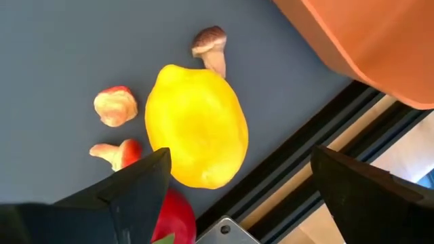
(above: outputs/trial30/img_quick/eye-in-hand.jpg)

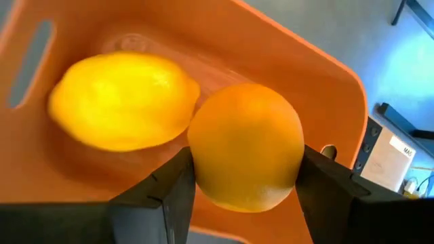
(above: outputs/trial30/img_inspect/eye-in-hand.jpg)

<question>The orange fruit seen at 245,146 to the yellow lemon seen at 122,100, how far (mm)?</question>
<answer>About 87 millimeters.</answer>
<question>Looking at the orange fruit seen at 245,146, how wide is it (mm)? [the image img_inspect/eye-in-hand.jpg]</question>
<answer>I'd put it at 46 millimeters.</answer>
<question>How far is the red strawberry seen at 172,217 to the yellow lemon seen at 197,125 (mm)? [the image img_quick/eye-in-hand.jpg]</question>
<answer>About 70 millimeters.</answer>
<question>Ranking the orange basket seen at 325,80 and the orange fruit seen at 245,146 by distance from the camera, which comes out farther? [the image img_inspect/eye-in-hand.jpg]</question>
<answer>That's the orange basket.</answer>
